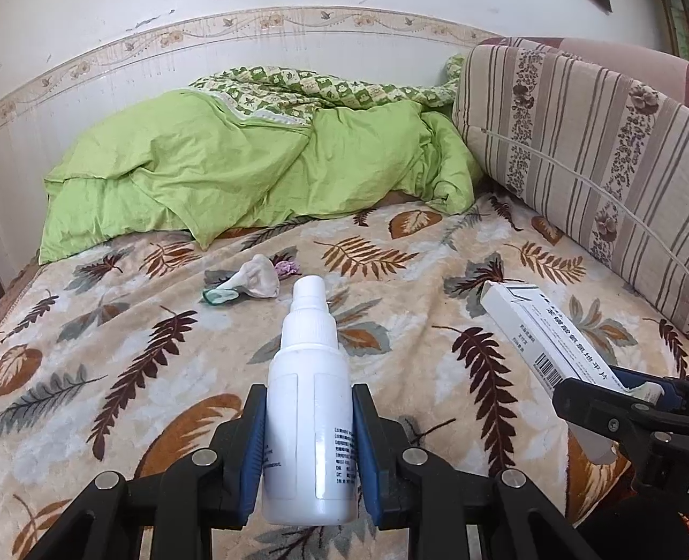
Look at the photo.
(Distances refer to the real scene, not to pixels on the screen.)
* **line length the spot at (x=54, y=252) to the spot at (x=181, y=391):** 0.601m
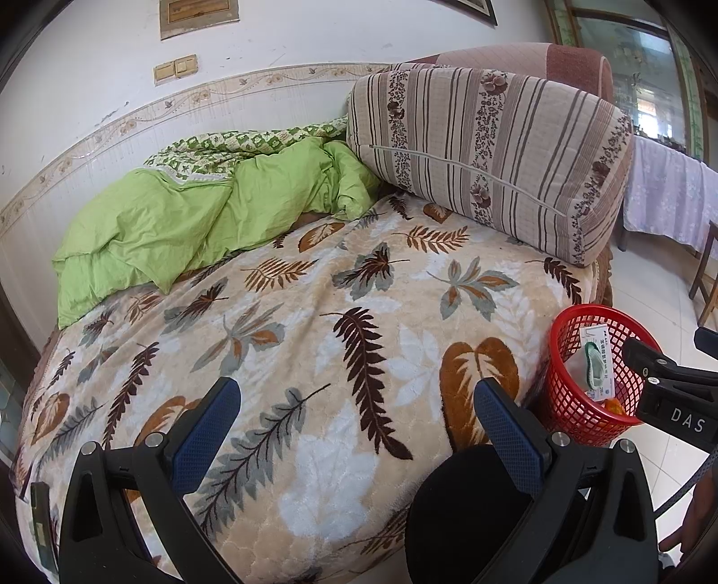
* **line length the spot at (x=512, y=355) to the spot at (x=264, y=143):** 0.899m
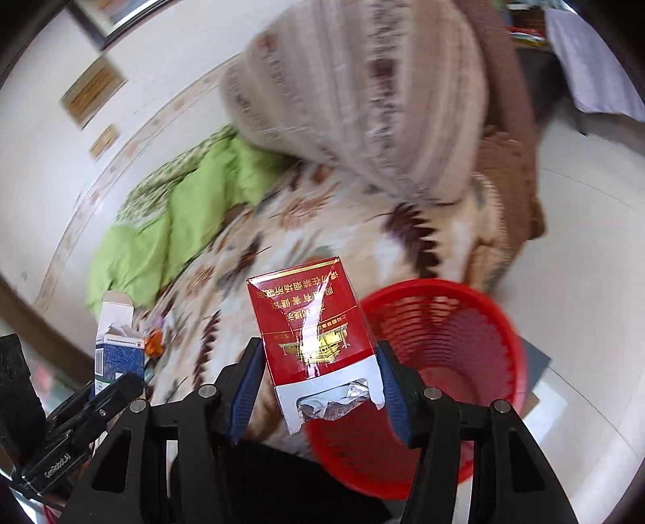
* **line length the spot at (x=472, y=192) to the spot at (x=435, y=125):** 0.147m
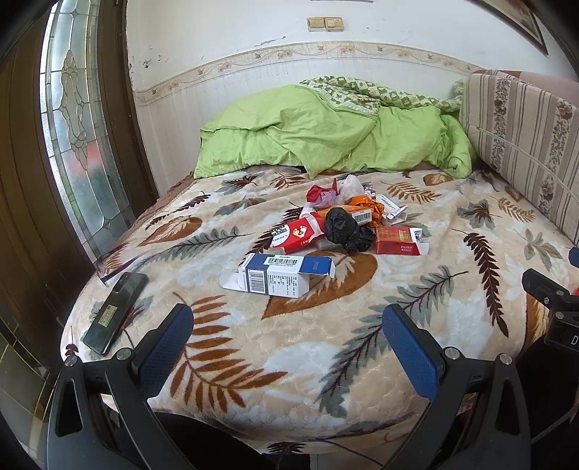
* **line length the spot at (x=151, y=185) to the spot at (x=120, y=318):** 1.006m
